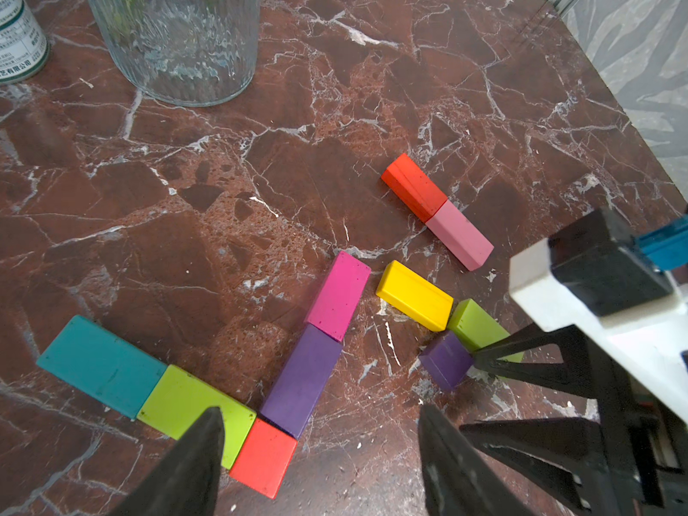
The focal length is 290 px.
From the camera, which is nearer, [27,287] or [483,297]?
[27,287]

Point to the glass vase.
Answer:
[177, 54]

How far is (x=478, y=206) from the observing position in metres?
0.317

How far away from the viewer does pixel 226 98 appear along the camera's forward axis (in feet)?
0.820

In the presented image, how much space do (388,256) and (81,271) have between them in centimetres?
22.5

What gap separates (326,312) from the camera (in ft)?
0.682

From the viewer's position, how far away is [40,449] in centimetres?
14.3

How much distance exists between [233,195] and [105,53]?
16.1cm

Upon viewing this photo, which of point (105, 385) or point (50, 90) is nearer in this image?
point (105, 385)

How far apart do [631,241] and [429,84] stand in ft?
0.995

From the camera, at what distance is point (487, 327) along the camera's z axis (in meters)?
0.250

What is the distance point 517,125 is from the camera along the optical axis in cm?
38.9

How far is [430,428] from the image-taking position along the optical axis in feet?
0.281

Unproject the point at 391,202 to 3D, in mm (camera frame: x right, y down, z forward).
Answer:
(44, -50, 279)

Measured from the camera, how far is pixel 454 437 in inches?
3.11

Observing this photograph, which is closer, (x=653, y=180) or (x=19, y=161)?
(x=19, y=161)

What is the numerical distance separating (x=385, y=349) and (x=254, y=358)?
10.0 cm

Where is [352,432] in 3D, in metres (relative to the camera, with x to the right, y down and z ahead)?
(0.005, 0.113, 0.202)
